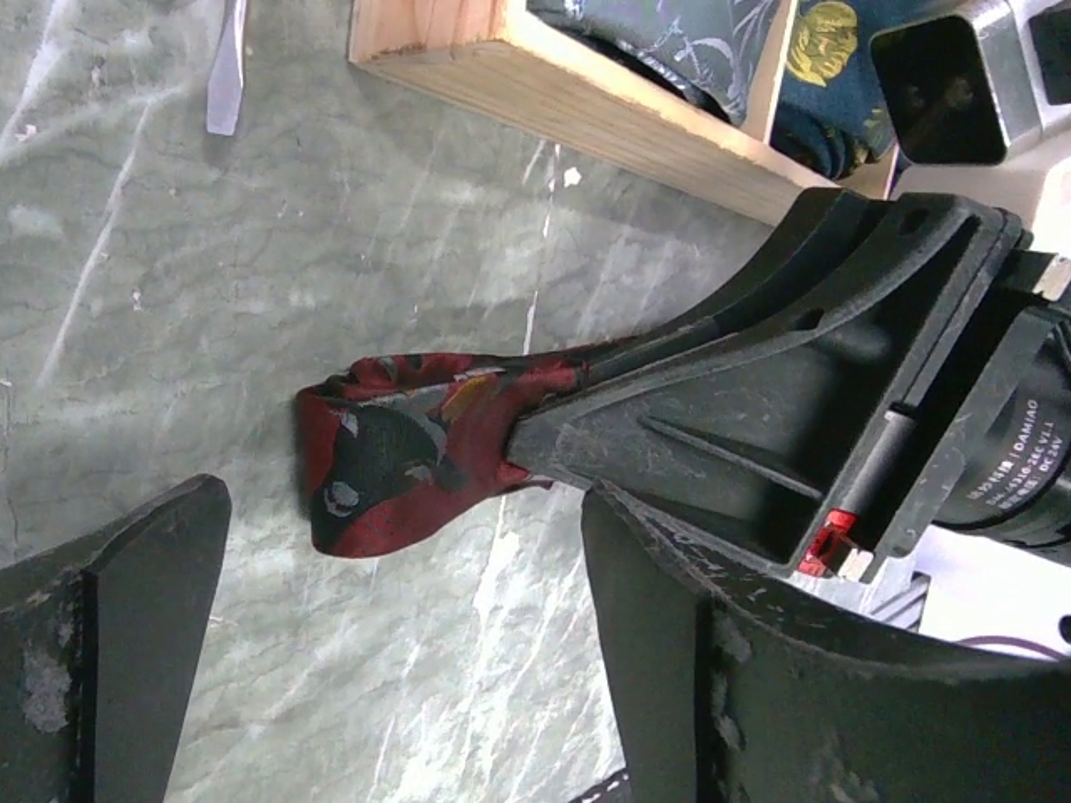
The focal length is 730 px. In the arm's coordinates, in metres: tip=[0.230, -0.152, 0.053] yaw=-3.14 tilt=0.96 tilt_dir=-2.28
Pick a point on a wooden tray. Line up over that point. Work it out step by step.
Wooden tray: at (471, 51)
Where the gripper would land: (325, 460)
Offset right in the image ≈ 0.019 m
Offset up in the image ≈ 0.088 m
Image right, in the arm's axes = (cos(yaw), sin(yaw)) = (cos(-3.14), sin(-3.14)) = (-1.000, -0.002)
Image up, in the arm's axes = (-sin(yaw), cos(yaw)) = (0.002, -1.000)
Move = offset right * image right + offset up * image up = 0.019 * (-1.000, -0.002) + 0.088 * (0.002, -1.000) = (-0.019, -0.088) m
New position = tip + move = (0.230, -0.152) + (-0.019, -0.088) = (0.211, -0.240) m
Length of the move = sqrt((-0.019)^2 + (-0.088)^2) = 0.090 m
Lined up already (within 0.02 m)? 0.090 >= 0.02, so no
